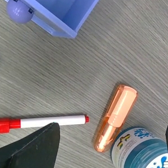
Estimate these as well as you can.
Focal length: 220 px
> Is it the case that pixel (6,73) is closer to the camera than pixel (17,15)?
No
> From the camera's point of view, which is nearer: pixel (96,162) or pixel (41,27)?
Pixel (41,27)
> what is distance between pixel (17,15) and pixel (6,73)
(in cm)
Approx. 6.8 centimetres
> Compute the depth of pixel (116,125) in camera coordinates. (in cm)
Approx. 24.4 centimetres
